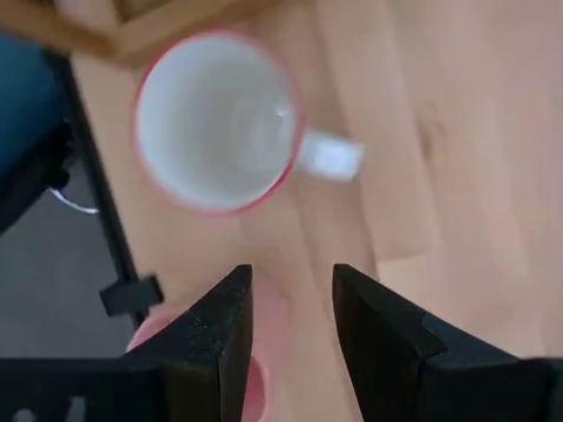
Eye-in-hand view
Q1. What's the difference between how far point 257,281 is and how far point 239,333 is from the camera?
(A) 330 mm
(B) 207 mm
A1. (B) 207 mm

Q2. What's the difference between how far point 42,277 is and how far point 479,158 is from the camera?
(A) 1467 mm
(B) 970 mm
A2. (B) 970 mm

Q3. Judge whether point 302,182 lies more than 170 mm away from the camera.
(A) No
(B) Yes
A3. (B) Yes

